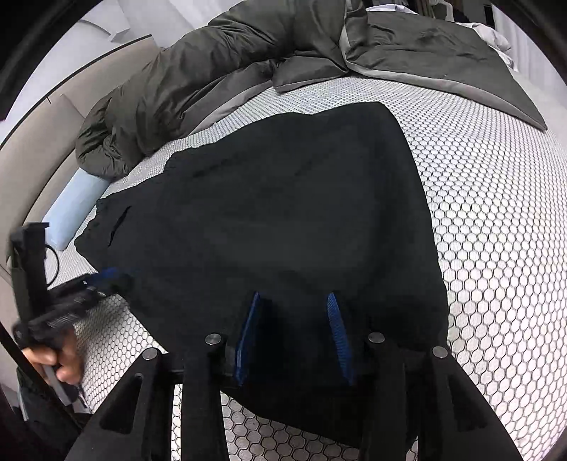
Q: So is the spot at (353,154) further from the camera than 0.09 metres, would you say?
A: yes
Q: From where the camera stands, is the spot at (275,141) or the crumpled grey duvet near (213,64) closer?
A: the spot at (275,141)
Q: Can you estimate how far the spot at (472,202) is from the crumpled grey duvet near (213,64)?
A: 0.674 metres
